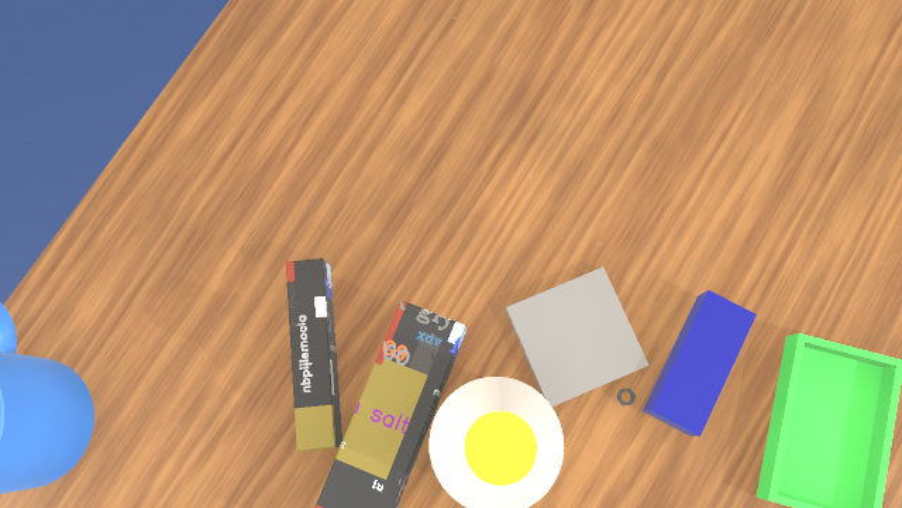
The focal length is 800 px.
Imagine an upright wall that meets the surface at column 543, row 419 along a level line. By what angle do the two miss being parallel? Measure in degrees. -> 32 deg
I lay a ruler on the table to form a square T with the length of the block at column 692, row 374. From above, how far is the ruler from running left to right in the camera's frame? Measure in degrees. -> 33 deg
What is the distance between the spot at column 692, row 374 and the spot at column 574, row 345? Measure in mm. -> 70 millimetres
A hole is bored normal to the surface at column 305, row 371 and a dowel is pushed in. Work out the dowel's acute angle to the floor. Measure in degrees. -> 90 deg
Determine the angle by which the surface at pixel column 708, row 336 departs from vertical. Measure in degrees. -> 90 deg
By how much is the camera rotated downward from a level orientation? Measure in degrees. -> 78 deg
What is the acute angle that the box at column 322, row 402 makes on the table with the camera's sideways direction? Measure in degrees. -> 84 deg
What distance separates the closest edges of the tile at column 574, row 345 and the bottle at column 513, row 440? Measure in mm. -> 8 millimetres
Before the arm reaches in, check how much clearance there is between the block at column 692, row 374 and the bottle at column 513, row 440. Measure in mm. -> 62 millimetres
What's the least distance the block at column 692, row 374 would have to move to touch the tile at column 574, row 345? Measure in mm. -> 10 millimetres
